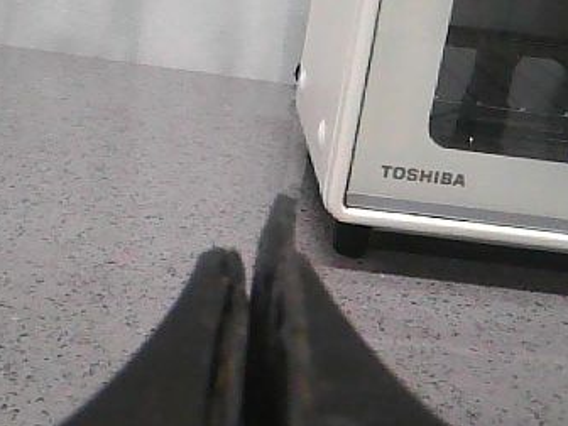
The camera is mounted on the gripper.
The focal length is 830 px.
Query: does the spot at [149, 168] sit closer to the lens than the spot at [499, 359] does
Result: No
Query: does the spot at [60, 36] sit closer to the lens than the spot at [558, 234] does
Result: No
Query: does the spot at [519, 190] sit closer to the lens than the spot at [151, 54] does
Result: Yes
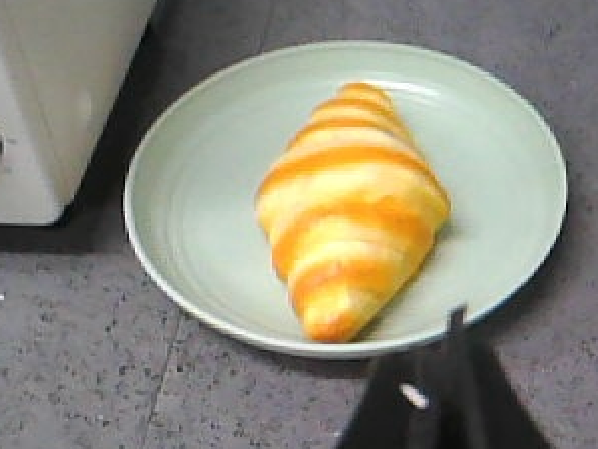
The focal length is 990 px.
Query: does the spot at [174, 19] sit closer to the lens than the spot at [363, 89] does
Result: No
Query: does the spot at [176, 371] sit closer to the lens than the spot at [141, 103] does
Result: Yes
